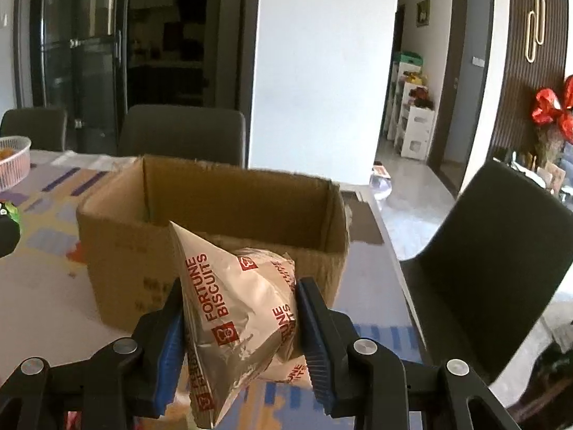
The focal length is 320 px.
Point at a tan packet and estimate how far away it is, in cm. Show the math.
Pixel: (238, 300)
Opposite edges: (185, 325), (293, 313)
Size in pixels = √((293 − 185)² + (325 − 313)²) = 109 px
Actual size ≈ 3.3 cm
Depth = focal length × actual size ÷ size in pixels = 320 × 3.3 ÷ 109 = 9.7 cm
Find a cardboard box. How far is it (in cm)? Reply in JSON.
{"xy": [290, 215], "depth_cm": 36.8}
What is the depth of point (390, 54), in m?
1.202
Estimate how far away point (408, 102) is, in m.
3.246
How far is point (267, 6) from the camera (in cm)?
120.8
